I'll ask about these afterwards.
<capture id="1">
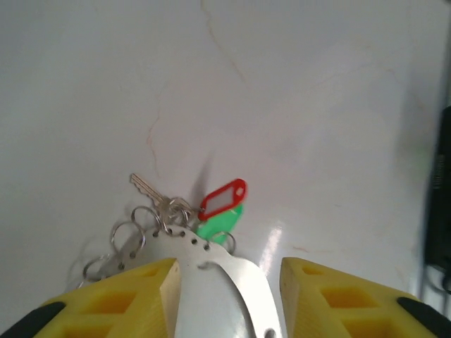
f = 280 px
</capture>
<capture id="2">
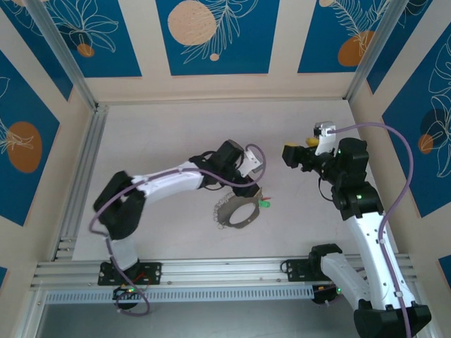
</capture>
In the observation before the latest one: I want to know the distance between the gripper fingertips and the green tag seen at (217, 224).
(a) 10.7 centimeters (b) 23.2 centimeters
a
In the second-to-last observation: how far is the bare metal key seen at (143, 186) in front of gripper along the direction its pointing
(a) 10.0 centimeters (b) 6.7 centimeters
a
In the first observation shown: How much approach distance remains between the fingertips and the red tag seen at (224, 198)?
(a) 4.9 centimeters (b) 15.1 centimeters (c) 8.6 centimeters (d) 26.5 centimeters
c
